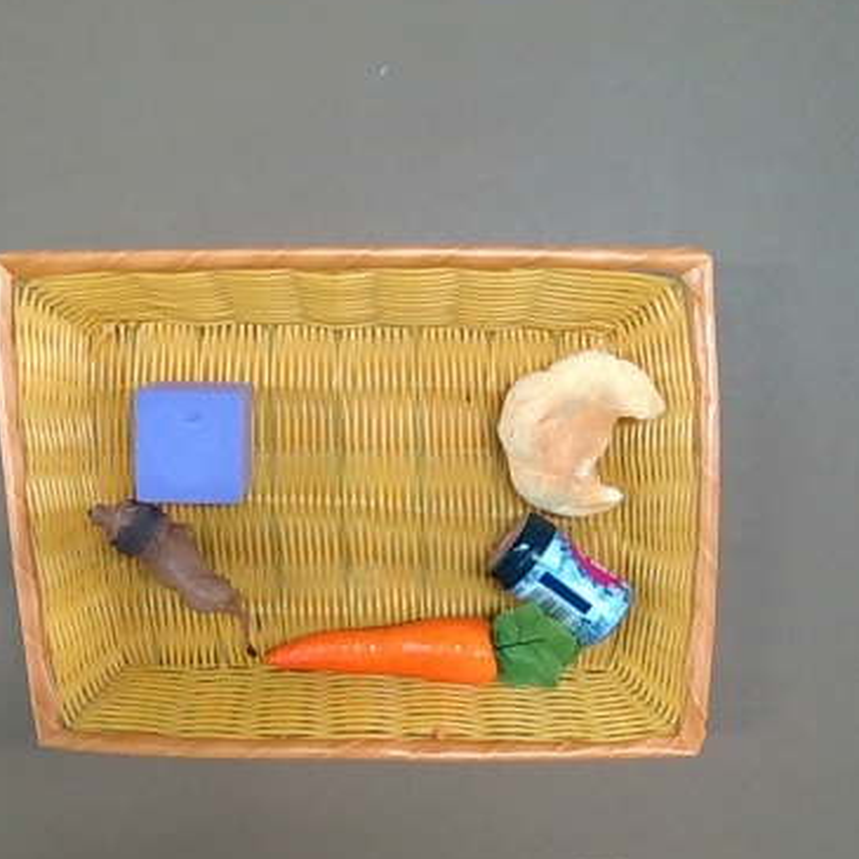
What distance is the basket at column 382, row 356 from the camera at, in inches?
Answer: About 21 in
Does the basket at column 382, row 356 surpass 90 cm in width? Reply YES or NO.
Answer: NO
